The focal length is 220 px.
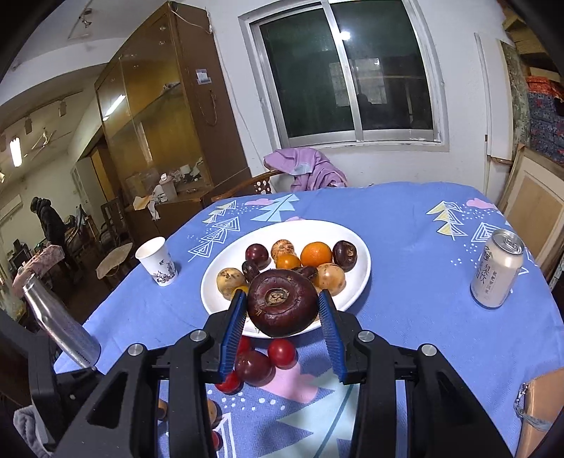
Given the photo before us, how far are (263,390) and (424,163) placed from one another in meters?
1.380

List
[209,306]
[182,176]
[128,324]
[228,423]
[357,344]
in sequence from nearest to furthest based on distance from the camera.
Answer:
[357,344] → [228,423] → [209,306] → [128,324] → [182,176]

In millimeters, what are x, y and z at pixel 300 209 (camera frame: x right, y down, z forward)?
(40, -74, 524)

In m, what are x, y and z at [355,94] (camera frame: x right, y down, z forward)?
(0.448, -0.909, 1.084)

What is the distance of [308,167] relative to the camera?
42.22 inches

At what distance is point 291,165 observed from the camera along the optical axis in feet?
3.717

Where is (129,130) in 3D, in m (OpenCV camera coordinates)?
(-1.215, -0.865, 1.233)

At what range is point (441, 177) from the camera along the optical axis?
1042 millimetres

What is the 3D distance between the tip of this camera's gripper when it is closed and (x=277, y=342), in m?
0.114

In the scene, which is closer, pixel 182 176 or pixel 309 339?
pixel 309 339

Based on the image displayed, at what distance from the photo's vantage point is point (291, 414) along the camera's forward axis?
0.542ft

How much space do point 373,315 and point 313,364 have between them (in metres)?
0.095

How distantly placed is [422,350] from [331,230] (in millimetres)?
320

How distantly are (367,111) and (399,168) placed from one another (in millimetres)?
425

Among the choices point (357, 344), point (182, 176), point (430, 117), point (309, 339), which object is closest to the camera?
point (357, 344)

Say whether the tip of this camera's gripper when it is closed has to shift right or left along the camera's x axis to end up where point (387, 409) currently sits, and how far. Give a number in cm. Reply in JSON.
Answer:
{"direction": "right", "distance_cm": 2.8}

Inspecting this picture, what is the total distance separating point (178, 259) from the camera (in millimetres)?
477

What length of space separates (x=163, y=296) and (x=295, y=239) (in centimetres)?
28.5

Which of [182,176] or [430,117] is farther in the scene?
[182,176]

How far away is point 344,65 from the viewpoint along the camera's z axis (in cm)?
98.8

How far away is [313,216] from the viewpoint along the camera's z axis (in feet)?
1.588

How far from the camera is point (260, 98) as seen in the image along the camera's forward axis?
1225 mm

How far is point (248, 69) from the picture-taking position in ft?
3.617

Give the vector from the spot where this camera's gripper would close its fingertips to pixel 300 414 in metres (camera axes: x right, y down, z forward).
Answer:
(0.016, 0.135, 0.033)

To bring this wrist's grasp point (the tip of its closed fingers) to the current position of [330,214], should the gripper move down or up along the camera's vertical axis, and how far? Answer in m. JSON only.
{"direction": "up", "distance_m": 0.095}

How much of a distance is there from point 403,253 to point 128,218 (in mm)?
1975
